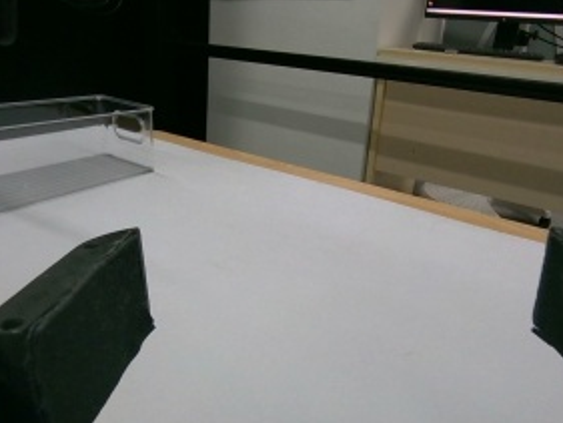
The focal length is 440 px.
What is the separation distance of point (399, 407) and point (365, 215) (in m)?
0.241

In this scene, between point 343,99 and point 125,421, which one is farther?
point 343,99

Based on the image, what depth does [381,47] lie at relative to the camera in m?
1.460

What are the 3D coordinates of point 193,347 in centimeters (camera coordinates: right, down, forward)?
(-4.8, 7.4, 23.9)

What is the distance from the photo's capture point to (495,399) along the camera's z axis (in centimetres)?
21.1

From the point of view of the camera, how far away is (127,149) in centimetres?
47.7

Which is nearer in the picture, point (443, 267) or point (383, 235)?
point (443, 267)

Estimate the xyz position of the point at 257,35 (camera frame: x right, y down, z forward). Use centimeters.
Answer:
(-8.9, -67.1, 167.2)

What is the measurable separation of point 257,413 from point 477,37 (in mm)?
2156

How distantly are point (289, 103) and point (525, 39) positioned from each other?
996 millimetres

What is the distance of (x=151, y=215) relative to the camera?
1.313 ft

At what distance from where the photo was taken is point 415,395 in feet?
0.696

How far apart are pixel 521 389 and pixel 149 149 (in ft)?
1.398

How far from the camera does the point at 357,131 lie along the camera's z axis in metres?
1.563

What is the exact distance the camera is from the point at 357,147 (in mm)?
1581

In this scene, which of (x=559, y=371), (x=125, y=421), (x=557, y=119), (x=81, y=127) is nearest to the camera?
(x=125, y=421)

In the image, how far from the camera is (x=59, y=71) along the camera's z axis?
1244mm

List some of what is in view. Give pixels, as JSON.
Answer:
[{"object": "clear tray", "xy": [1, 183]}]
